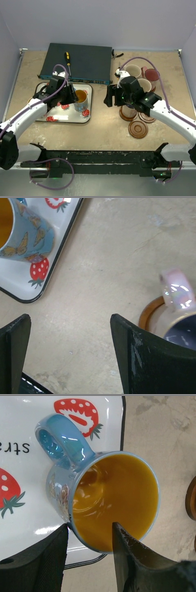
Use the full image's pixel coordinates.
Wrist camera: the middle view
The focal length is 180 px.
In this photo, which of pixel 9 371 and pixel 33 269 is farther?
pixel 33 269

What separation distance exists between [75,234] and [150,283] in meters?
0.15

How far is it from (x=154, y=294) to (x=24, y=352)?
0.22 m

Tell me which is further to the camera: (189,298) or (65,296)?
(65,296)

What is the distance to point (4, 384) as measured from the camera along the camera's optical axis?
85 mm

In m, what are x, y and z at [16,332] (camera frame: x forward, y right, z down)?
(0.104, -0.051, 0.023)

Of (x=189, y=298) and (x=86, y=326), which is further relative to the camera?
(x=86, y=326)

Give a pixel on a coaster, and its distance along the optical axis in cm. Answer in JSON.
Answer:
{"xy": [149, 314], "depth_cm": 28.2}

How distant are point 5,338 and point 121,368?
7.7cm

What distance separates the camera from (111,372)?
1.023 feet

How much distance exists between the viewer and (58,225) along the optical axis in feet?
1.02

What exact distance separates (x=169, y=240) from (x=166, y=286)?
0.12m

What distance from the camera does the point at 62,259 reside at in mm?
318

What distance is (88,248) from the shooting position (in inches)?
12.07

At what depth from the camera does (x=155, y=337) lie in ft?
0.32

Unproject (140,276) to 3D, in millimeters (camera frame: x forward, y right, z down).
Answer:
(292, 66, -31)

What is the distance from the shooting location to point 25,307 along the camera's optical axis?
13.41 inches

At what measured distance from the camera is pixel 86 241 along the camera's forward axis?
0.31 m
